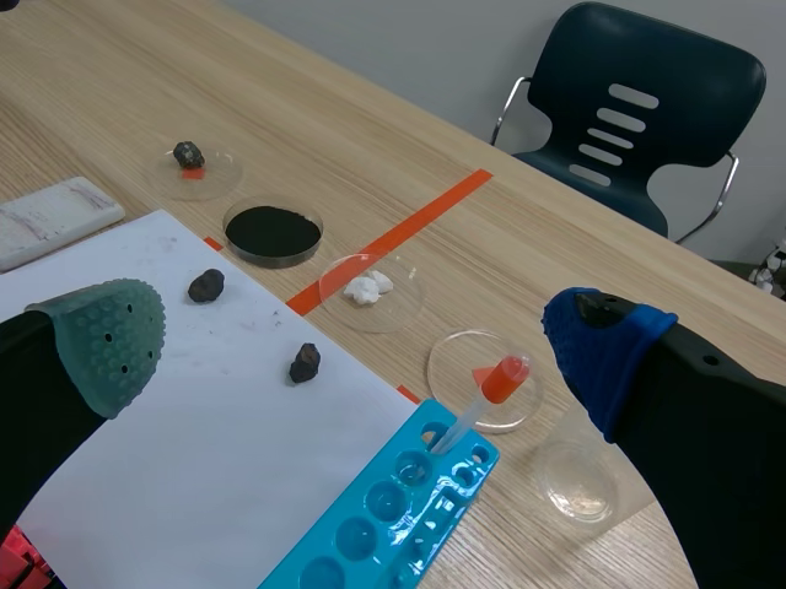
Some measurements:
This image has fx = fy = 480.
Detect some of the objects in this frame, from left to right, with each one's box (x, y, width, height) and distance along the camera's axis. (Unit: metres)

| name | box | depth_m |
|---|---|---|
| white paper sheet | [0, 211, 414, 378] | 0.322 |
| clear petri dish | [147, 142, 96, 59] | 0.498 |
| dark rock | [173, 141, 32, 28] | 0.477 |
| dark rock | [188, 269, 37, 34] | 0.371 |
| clear petri dish | [224, 195, 100, 74] | 0.443 |
| black powder | [225, 206, 97, 52] | 0.443 |
| blue test tube rack | [259, 400, 240, 189] | 0.226 |
| dark rock | [289, 344, 32, 39] | 0.342 |
| clear petri dish | [319, 254, 106, 79] | 0.417 |
| white cotton ball | [344, 277, 35, 27] | 0.407 |
| white cotton ball | [368, 270, 26, 24] | 0.422 |
| clear petri dish | [427, 329, 116, 104] | 0.389 |
| plastic tube with orange cap | [431, 355, 98, 99] | 0.192 |
| dark green chair | [491, 2, 274, 241] | 1.081 |
| clear plastic cup | [535, 402, 120, 132] | 0.283 |
| clear petri dish | [537, 443, 81, 82] | 0.294 |

